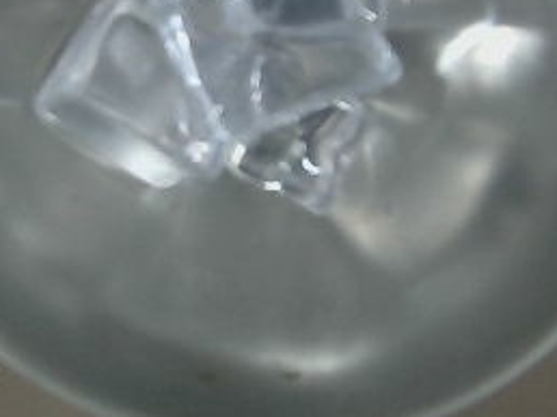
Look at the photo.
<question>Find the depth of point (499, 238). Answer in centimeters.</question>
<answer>The depth is 18.9 cm.</answer>
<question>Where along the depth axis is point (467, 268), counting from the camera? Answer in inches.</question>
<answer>7.2 in.</answer>
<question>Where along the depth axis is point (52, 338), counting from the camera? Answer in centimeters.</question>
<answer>It's 15.2 cm away.</answer>
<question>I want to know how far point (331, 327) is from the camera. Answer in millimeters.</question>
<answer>Around 163 mm.</answer>
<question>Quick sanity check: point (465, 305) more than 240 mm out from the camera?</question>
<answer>No</answer>
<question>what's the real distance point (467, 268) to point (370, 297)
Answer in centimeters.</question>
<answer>Somewhere around 2.3 cm.</answer>
